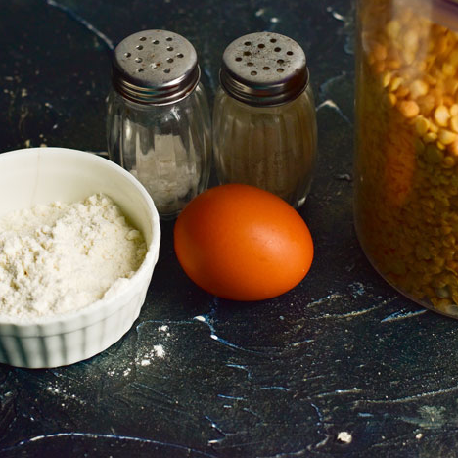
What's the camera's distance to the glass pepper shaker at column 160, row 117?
Maybe 63.3 centimetres.
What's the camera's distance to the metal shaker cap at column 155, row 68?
Maybe 61.2 centimetres.
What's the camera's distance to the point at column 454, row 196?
Maybe 57.6 centimetres.
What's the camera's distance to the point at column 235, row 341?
Maybe 61.4 centimetres.
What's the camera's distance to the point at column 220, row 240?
Maybe 59.6 centimetres.
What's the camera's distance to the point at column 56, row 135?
Maybe 69.6 centimetres.
